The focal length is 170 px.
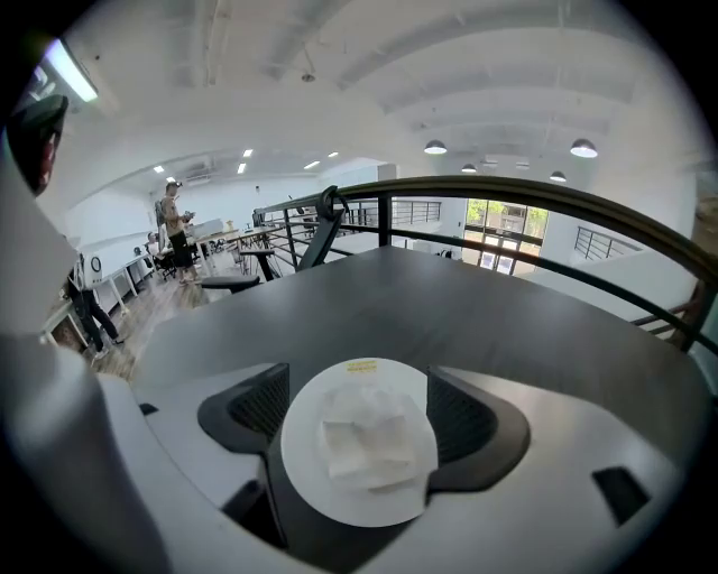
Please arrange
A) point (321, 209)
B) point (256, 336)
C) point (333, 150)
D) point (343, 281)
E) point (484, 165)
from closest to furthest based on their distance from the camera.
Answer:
point (256, 336) → point (343, 281) → point (321, 209) → point (333, 150) → point (484, 165)

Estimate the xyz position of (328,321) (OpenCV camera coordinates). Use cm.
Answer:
(-4.4, 5.1, 24.3)

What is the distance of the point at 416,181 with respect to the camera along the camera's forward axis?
52.8 centimetres

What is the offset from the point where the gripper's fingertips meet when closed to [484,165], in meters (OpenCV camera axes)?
(4.336, -4.225, 4.186)

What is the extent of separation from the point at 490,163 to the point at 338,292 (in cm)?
714.2

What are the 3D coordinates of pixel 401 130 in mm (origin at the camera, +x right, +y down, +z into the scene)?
(1251, -4578, 3855)

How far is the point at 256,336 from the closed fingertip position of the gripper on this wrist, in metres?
0.174

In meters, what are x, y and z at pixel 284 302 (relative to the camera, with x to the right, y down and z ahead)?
(-0.134, 0.029, 0.291)

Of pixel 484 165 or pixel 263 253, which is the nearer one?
pixel 263 253

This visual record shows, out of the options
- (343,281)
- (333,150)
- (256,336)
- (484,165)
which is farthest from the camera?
(484,165)

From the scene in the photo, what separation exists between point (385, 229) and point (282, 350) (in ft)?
2.495

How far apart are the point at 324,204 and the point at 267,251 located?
1.861ft

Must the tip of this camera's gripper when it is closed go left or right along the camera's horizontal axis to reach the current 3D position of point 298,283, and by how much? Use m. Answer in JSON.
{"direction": "left", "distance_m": 0.123}

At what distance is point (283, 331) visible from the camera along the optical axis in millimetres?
223

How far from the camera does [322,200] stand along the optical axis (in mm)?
717

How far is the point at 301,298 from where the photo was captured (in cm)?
30.0

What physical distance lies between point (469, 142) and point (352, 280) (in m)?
6.941

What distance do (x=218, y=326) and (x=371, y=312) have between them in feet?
0.836

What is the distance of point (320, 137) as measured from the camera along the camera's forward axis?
290.1cm

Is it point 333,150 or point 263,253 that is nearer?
point 263,253

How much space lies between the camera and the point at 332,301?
11.46 inches

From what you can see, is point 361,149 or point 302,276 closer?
point 302,276

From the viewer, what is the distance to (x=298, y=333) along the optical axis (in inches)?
8.66

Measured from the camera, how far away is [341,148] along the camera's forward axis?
10.822 ft

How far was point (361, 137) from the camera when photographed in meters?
3.397

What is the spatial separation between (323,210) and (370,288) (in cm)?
57.5
